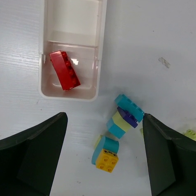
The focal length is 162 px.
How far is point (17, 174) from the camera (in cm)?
7.2
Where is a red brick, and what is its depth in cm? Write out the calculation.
Position in the image: (64, 75)
Endpoints: (57, 51), (72, 88)
Span in pixels = √((72 − 57)² + (88 − 51)²) = 40 px
True span ≈ 6.5 cm
Depth = focal length × true span ÷ span in pixels = 162 × 6.5 ÷ 40 = 26.3 cm
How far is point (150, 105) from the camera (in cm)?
36.3
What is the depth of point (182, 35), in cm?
33.7
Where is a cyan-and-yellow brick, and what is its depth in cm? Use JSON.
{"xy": [105, 152], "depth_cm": 30.0}
